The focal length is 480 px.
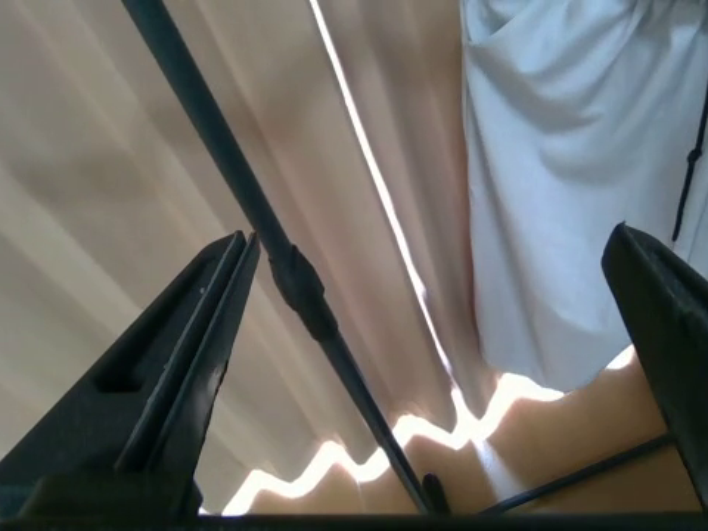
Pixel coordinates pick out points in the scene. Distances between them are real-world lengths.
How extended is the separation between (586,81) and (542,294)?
0.274 metres

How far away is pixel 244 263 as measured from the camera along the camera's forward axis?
0.157 metres

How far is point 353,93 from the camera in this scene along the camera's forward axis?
1.948 feet

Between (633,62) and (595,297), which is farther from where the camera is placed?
(595,297)

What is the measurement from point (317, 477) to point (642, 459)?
728 mm

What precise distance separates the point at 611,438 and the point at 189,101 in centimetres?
104.0

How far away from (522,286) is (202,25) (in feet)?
1.656

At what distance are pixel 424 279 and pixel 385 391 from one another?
374 millimetres

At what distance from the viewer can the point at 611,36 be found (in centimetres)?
37.0

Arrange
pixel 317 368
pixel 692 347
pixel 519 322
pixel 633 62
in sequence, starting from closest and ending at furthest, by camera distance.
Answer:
1. pixel 692 347
2. pixel 633 62
3. pixel 519 322
4. pixel 317 368

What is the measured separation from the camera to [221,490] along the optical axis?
117.3 cm

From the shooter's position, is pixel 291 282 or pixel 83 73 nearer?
pixel 291 282

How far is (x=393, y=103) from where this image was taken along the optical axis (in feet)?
2.001

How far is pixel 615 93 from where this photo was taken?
0.406 m

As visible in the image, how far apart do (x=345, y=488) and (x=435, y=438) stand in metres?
0.242

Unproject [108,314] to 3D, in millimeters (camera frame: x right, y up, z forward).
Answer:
(-379, -77, 780)

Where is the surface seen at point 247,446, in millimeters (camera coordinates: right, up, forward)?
(-235, -402, 1091)

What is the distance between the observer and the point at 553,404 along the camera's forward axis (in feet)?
3.509

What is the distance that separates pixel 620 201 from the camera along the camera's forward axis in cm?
48.6

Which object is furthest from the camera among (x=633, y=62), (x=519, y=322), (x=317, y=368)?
(x=317, y=368)

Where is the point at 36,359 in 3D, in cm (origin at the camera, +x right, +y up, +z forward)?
(-50.6, -15.0, 81.0)

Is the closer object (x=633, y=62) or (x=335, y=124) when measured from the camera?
(x=633, y=62)

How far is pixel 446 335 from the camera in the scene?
91.9cm
